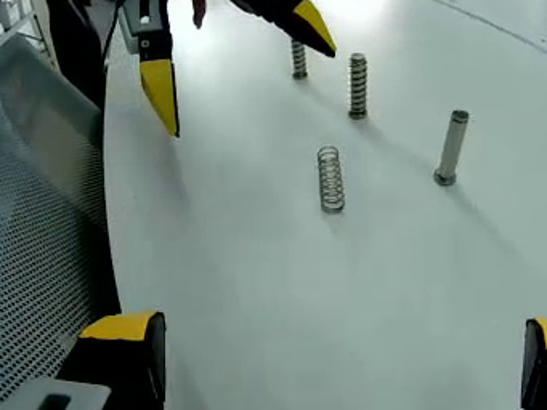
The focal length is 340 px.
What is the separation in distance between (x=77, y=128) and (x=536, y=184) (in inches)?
18.22

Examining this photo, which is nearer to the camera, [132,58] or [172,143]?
[172,143]

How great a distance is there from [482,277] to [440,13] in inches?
18.38

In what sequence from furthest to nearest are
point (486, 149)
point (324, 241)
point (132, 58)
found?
point (132, 58) > point (486, 149) > point (324, 241)

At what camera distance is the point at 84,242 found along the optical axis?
266 millimetres

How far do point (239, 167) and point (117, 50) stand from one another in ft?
1.361

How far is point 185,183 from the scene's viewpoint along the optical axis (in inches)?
10.43

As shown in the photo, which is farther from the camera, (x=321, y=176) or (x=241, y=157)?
(x=241, y=157)

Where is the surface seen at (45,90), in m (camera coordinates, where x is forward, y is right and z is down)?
(0.314, -0.270, -0.117)

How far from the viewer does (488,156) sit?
0.232 m

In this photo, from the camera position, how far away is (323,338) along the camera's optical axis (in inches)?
6.79

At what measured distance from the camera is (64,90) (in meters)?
0.337

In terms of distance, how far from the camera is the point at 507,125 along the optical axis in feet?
0.820

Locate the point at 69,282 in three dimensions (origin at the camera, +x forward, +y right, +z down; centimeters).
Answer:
(22.1, -15.5, 6.2)

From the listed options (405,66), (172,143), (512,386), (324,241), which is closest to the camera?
(512,386)

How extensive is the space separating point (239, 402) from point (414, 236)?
0.144 m

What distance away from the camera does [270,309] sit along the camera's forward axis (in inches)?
7.42

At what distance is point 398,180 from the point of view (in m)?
0.233

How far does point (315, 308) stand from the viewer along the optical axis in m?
0.184

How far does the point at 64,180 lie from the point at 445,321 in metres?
0.342

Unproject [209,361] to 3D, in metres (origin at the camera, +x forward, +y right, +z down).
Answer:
(0.173, -0.038, 0.086)

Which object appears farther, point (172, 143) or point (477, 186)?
point (172, 143)

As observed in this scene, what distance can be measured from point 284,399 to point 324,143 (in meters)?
0.193
